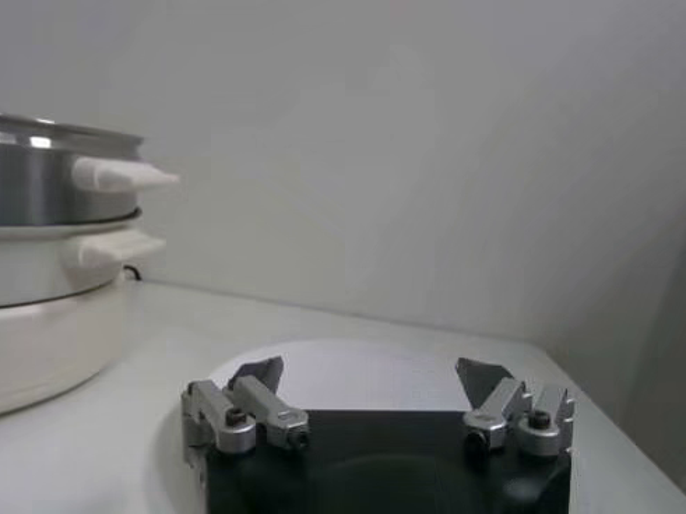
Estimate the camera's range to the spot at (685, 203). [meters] 0.657 meters
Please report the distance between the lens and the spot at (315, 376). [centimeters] 47.1 centimeters
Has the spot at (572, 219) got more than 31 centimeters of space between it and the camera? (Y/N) Y
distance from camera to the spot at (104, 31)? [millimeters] 663 millimeters
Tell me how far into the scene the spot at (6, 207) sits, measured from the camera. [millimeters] 301 millimeters
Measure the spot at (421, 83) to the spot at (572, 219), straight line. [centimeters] 29.9 centimeters
